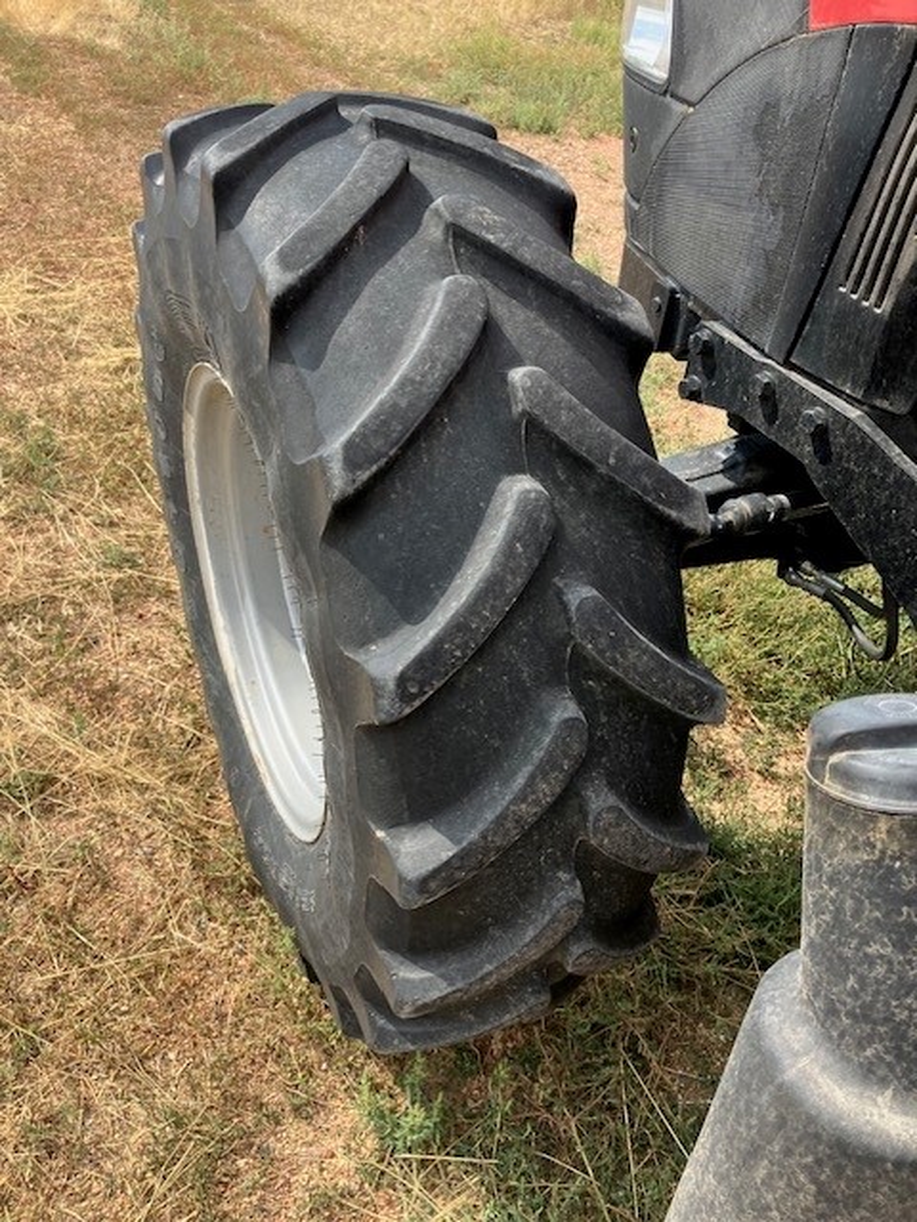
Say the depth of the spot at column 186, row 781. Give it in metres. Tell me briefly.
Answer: About 3.45 m.
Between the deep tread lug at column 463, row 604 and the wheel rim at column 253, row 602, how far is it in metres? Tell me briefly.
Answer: That's roughly 1.08 m.
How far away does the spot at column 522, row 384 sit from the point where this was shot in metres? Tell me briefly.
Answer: Close to 2.29 m.
